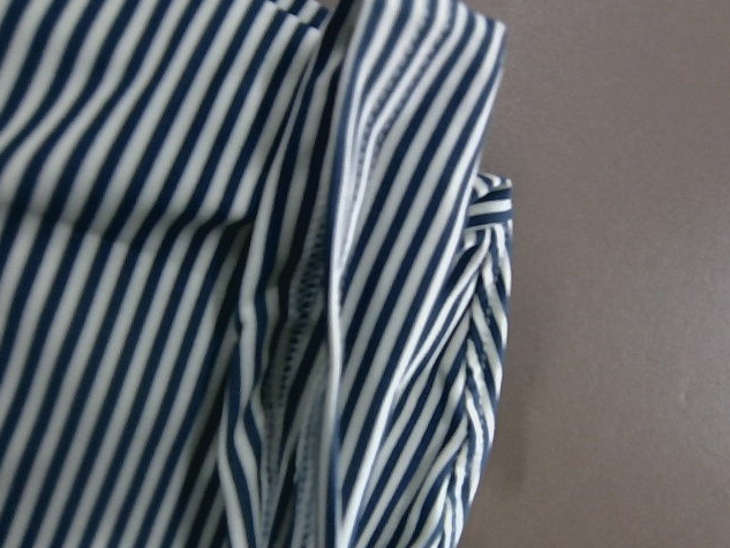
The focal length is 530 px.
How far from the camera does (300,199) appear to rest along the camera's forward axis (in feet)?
0.422

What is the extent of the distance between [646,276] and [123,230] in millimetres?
160

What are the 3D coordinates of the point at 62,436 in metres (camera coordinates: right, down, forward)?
(-0.070, 0.038, 0.124)

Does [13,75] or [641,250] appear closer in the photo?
[13,75]

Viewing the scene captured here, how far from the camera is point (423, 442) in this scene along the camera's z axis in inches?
5.97

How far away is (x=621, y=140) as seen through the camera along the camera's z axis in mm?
172

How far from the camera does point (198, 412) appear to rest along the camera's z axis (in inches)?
5.26

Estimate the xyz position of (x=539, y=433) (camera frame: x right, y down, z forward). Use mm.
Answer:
(55, 50, 169)

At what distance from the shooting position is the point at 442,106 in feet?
0.427

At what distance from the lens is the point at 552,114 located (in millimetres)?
164

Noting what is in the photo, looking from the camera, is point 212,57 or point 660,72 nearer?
point 212,57

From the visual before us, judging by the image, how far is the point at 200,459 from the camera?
135mm

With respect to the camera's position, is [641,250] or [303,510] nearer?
[303,510]

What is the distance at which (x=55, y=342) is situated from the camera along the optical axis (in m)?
0.121

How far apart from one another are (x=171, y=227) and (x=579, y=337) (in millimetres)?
127

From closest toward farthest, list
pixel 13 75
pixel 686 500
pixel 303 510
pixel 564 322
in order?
pixel 13 75 < pixel 303 510 < pixel 564 322 < pixel 686 500

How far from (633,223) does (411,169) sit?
8.9 cm

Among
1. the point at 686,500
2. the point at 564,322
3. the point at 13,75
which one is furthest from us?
the point at 686,500

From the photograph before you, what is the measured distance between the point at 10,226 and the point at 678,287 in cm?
19.7

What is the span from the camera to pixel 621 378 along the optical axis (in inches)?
6.96

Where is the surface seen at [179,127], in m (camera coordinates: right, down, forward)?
(-0.043, -0.034, 0.124)

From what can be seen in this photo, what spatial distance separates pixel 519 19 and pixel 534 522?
0.512ft
